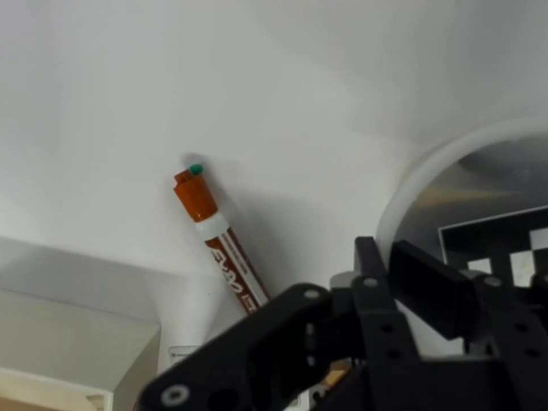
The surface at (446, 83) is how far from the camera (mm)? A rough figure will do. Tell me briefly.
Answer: I'd estimate 209 mm.
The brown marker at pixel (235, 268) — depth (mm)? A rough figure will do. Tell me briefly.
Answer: Estimated at 249 mm.
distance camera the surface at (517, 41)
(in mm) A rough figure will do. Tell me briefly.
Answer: The depth is 197 mm.
